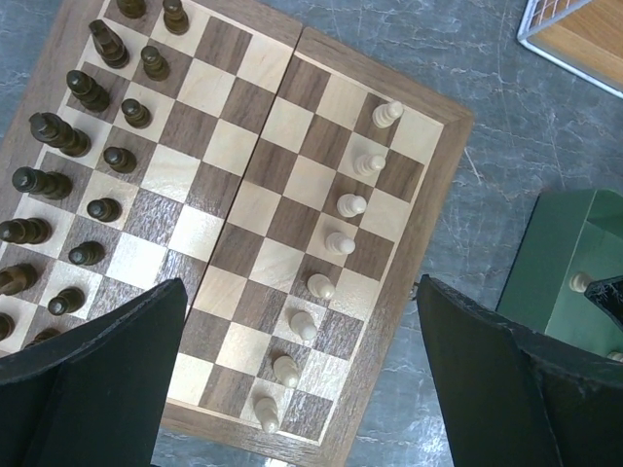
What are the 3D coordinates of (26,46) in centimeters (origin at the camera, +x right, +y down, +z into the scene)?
(-19.0, -12.5, 27.5)

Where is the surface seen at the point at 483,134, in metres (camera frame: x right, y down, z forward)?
(0.142, -0.082, 0.347)

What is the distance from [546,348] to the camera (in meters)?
0.084

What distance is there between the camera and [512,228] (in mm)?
356

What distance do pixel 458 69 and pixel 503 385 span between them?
1.032 ft

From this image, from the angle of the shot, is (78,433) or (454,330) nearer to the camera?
(78,433)

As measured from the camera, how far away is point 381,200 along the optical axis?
0.304m

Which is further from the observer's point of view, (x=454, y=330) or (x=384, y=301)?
(x=384, y=301)

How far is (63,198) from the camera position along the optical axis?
0.261 metres

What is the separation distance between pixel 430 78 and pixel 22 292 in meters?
0.328

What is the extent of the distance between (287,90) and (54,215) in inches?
6.73

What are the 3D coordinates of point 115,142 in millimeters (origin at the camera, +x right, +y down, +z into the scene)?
(-125, -58, 266)

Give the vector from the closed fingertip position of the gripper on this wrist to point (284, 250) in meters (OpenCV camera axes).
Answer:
(-0.015, -0.007, 0.141)

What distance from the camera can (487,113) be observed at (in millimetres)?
348

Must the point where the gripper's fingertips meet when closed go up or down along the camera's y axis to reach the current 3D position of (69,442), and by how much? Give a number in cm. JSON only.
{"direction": "down", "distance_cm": 1.9}

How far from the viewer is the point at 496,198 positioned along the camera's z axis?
35.2cm

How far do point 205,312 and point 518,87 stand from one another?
1.017 feet

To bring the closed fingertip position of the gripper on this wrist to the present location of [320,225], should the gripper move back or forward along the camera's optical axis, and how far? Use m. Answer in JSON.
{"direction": "forward", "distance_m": 0.146}

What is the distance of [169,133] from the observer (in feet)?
0.893

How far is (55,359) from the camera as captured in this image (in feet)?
0.253

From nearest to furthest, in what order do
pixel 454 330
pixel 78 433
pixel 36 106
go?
pixel 78 433 → pixel 454 330 → pixel 36 106

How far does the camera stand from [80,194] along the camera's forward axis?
262 millimetres

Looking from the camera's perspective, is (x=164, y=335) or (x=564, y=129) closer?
(x=164, y=335)

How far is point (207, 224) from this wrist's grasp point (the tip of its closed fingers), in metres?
0.147

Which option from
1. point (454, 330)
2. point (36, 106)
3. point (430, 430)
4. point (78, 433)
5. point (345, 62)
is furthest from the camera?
point (430, 430)

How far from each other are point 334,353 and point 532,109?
0.263 m

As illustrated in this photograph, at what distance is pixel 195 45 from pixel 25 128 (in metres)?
0.117
